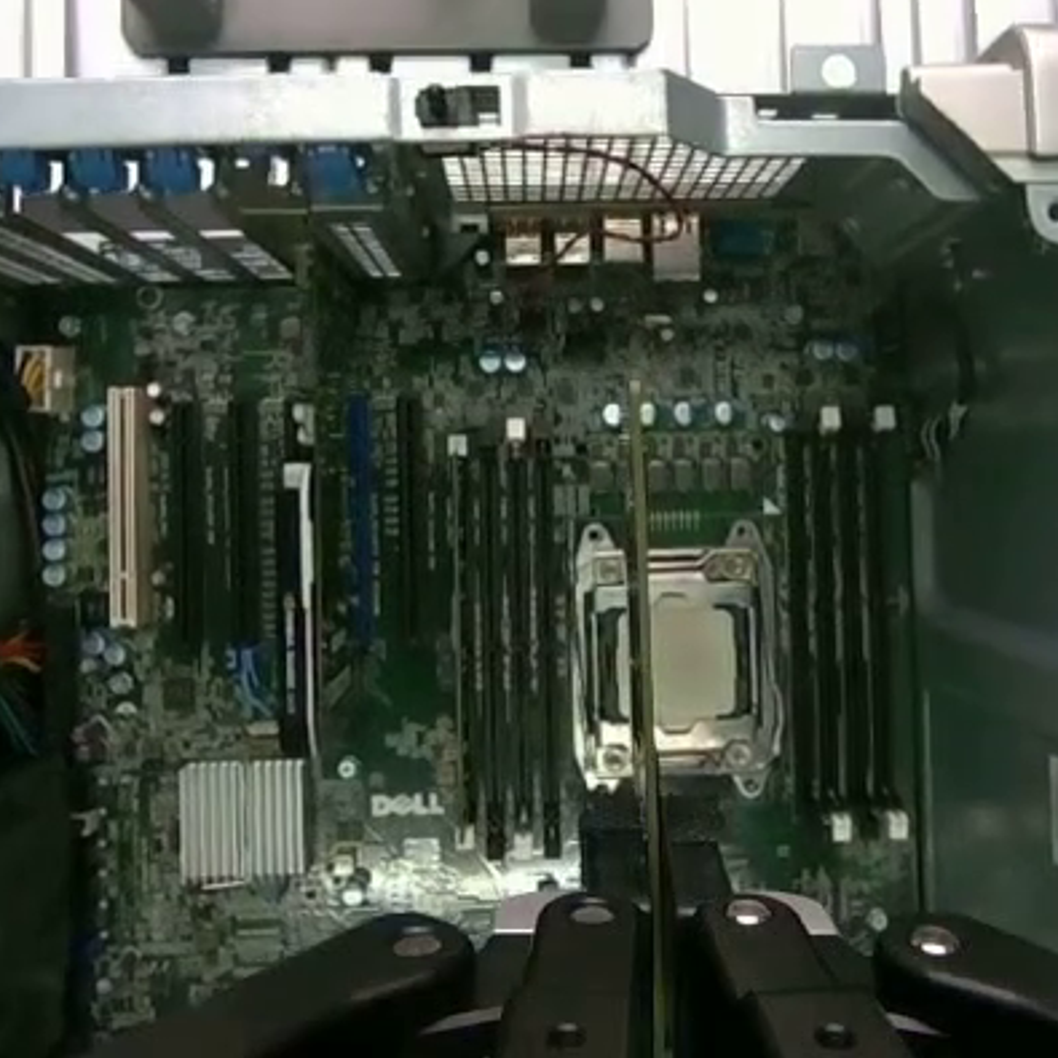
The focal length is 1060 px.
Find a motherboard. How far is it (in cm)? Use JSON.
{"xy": [338, 499], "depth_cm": 34.8}
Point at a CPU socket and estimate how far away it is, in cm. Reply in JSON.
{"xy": [708, 595], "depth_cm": 39.1}
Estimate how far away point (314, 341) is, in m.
0.323
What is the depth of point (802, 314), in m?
0.401
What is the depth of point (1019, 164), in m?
0.258
